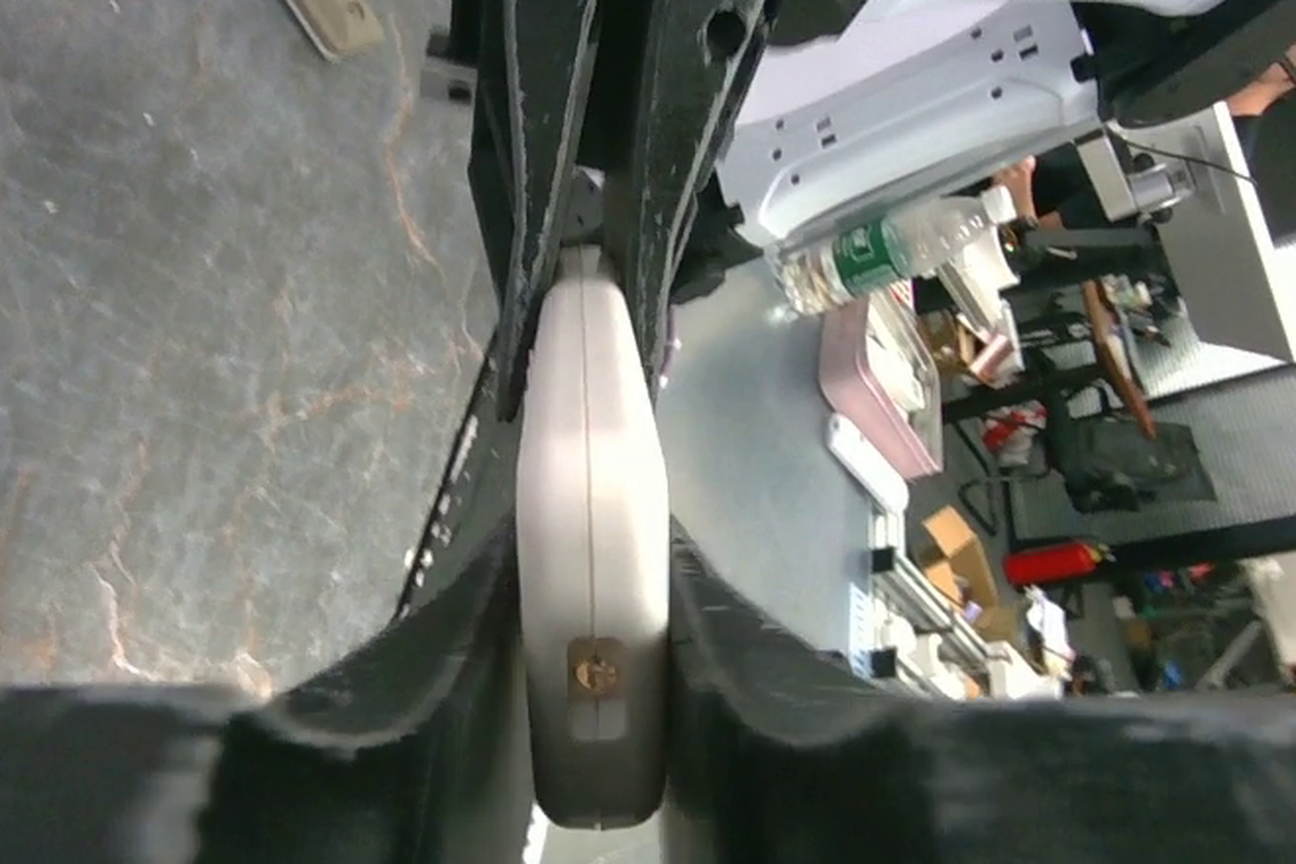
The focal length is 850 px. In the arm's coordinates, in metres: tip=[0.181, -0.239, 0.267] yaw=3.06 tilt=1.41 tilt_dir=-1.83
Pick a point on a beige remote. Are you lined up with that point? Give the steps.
Beige remote: at (315, 0)
Going straight down, the gripper lands at: (79, 683)
Offset right in the picture ≈ 0.028 m
Offset up in the picture ≈ 0.377 m
Picture right, in the arm's axes = (cos(yaw), sin(yaw)) = (cos(3.06), sin(3.06)) = (-0.997, 0.082)
Picture up, in the arm's axes = (-sin(yaw), cos(yaw)) = (-0.082, -0.997)
Move = offset right × picture right + offset up × picture up = 0.028 × (-0.997, 0.082) + 0.377 × (-0.082, -0.997) = (-0.059, -0.374) m
New position = tip + move = (0.181, -0.239) + (-0.059, -0.374) = (0.122, -0.613) m
Length of the move = √((-0.059)² + (-0.374)²) = 0.379 m
Lined up (within 0.02 m)? 0.379 ≥ 0.02, so no
